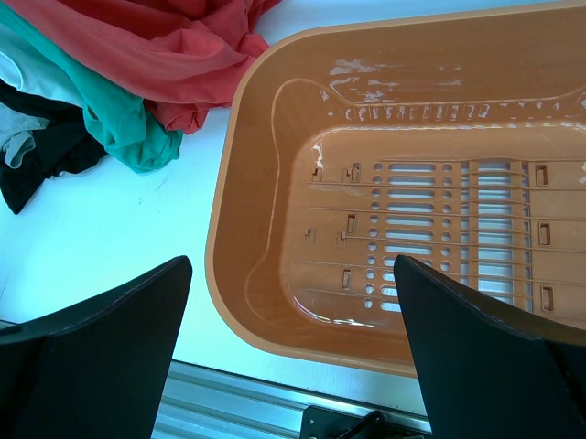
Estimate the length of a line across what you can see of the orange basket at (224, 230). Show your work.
Real span ≈ 27.9 cm
Edge pixels: (395, 20), (395, 373)
Span in pixels = 373 − 20 = 353 px
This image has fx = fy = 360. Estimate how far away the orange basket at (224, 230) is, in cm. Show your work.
Depth = focal length × real span ÷ span in pixels = 360 × 27.9 ÷ 353 = 28.5 cm
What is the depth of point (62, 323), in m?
0.080
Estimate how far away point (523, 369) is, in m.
0.067
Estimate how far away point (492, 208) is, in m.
0.378
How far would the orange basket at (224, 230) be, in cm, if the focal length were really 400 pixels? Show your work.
Depth = focal length × real span ÷ span in pixels = 400 × 27.9 ÷ 353 = 31.6 cm
